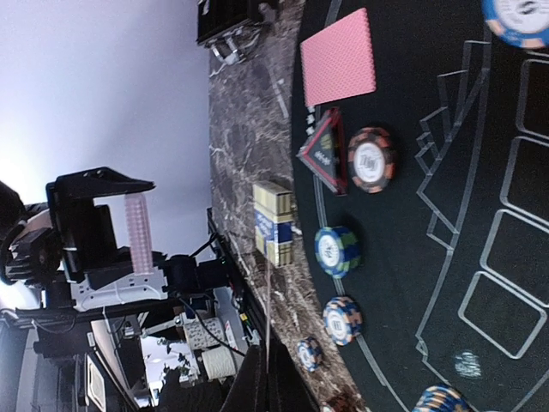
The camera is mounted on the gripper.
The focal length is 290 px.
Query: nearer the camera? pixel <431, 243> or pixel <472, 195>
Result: Pixel <472, 195>.
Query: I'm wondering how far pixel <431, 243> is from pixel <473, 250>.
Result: About 1.1 inches.
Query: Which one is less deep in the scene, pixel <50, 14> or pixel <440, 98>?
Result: Pixel <440, 98>.
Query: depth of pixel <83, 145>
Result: About 22.7 inches.
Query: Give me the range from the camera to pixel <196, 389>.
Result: About 104.9 inches.
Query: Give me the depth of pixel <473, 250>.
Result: About 5.0 inches.
